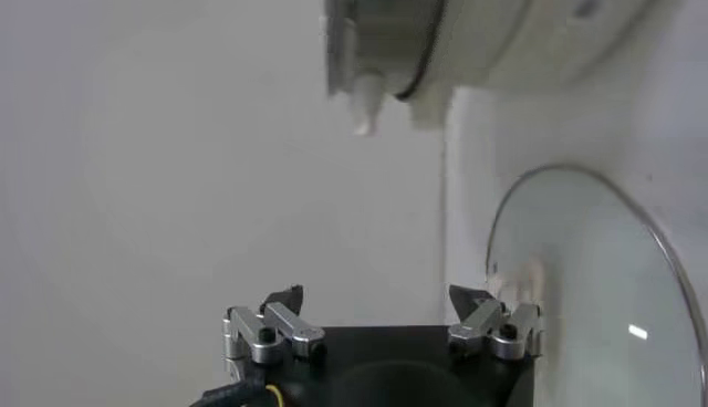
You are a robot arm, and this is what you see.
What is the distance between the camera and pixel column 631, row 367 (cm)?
roughly 27.0 cm
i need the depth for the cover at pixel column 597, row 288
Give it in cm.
roughly 30.0 cm
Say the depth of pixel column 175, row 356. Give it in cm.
roughly 66.7 cm
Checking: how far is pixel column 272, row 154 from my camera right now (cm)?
roughly 63.2 cm
